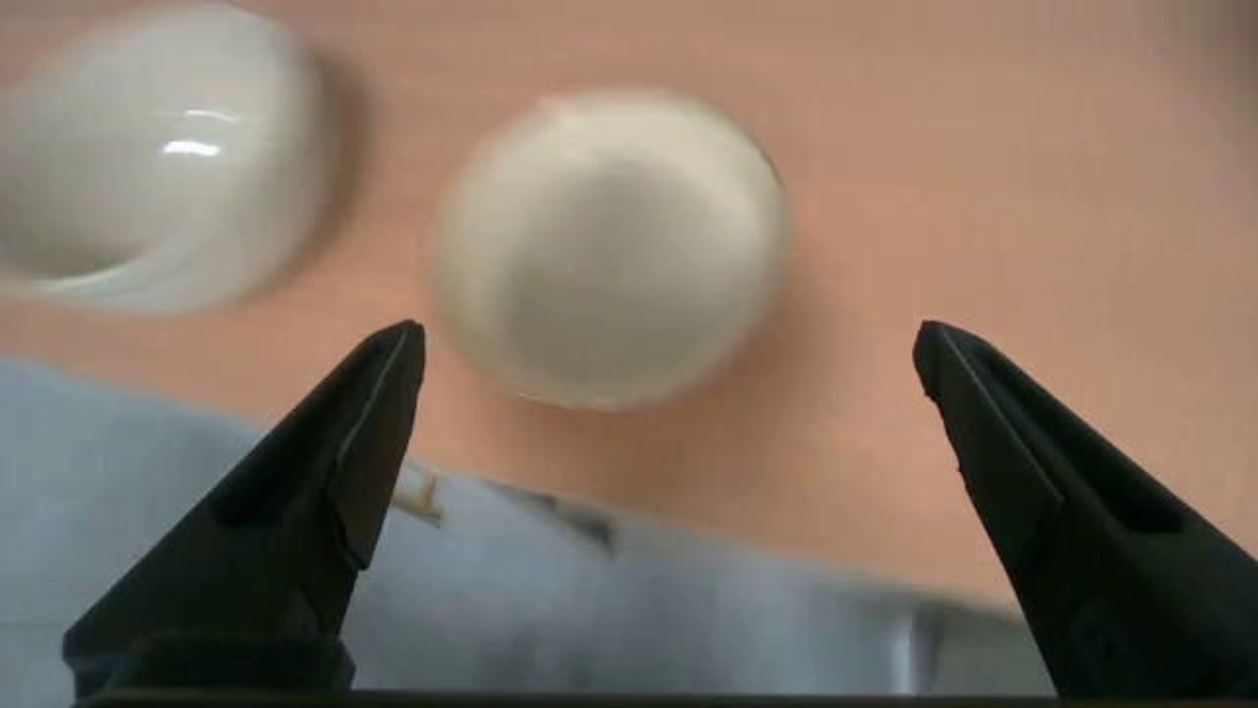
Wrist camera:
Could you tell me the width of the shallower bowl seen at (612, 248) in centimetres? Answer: Approx. 14.3 cm
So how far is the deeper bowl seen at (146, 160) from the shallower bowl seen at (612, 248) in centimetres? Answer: Approx. 23.4 cm
